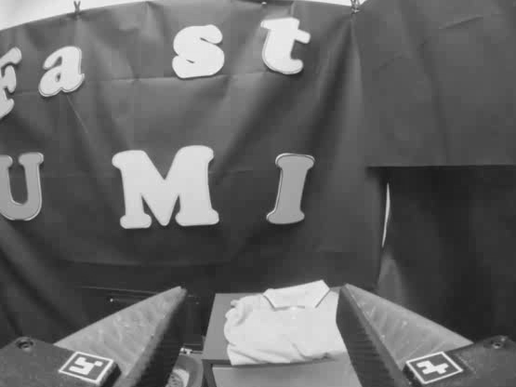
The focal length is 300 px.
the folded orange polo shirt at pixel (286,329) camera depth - 54.5 cm
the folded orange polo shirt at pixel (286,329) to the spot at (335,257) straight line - 57.2 cm
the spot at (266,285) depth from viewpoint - 108.8 cm
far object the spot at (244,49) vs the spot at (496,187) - the spot at (244,49)
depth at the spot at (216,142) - 99.9 cm
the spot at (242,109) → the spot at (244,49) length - 27.5 cm
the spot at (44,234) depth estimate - 95.5 cm
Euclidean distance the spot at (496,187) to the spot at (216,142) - 86.9 cm
